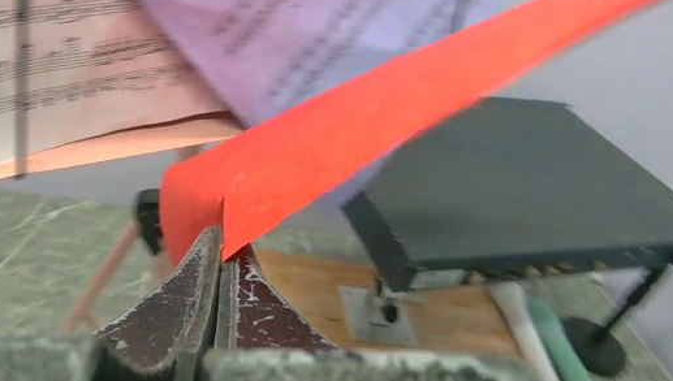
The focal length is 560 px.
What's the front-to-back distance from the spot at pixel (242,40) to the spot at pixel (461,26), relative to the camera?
~9.8 cm
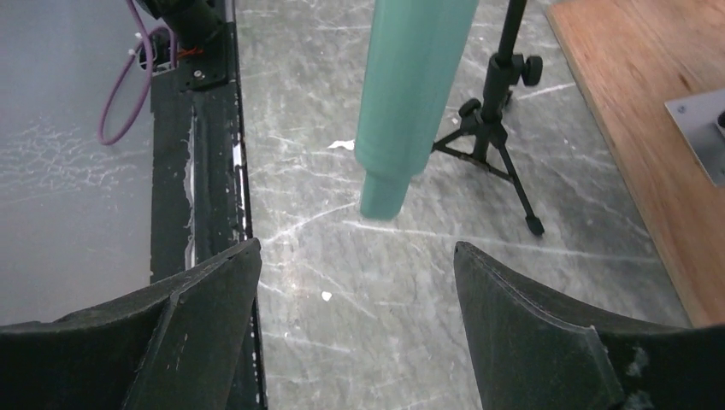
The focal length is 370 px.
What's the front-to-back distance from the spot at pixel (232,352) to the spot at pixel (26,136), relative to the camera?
~40.6 cm
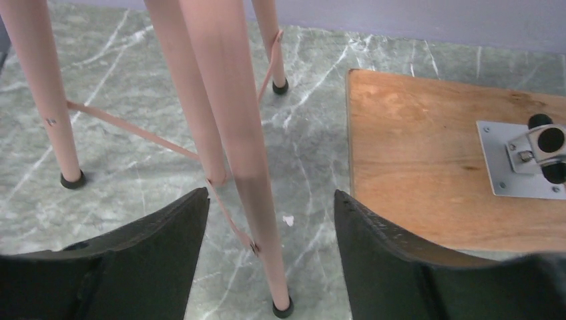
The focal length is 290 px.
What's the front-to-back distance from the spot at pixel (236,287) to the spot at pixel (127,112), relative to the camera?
~4.5 cm
